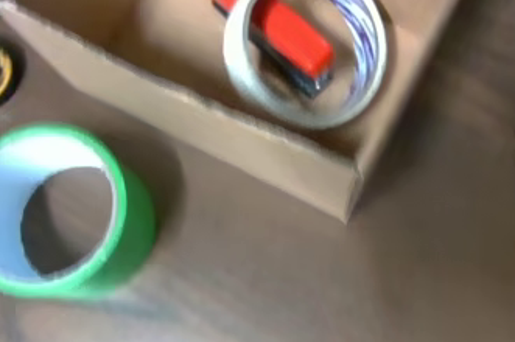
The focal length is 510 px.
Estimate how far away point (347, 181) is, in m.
0.218
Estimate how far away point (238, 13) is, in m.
0.259
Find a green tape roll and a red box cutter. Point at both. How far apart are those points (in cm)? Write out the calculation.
Green tape roll: at (42, 150), depth ≈ 27.3 cm
Red box cutter: at (291, 34), depth ≈ 27.6 cm
Difference across the image ≈ 14.9 cm
Depth difference = 27.6 − 27.3 = 0.3 cm
Straight-line distance = √(difference across the image² + depth difference²) = √(14.9² + 0.3²) = 14.9 cm
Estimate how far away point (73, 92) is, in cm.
31.5
